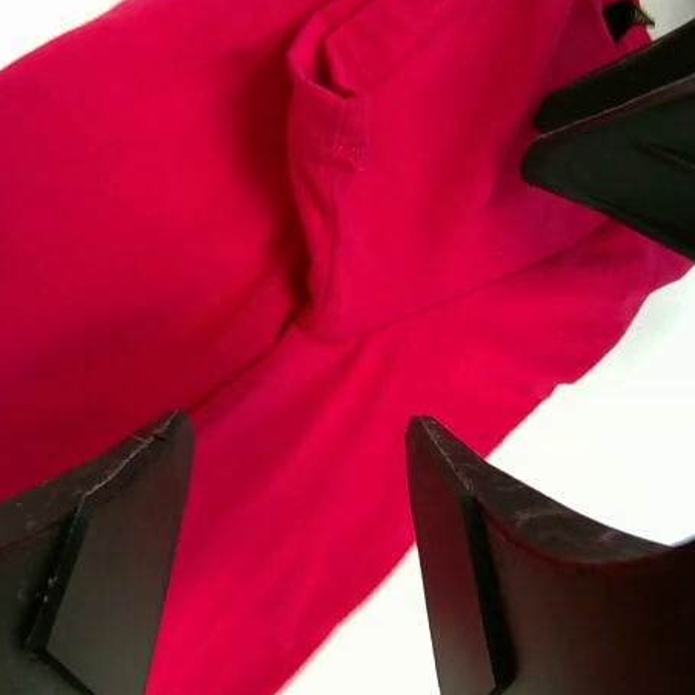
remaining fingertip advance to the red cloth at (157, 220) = 53 millimetres
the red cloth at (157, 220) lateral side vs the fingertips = left
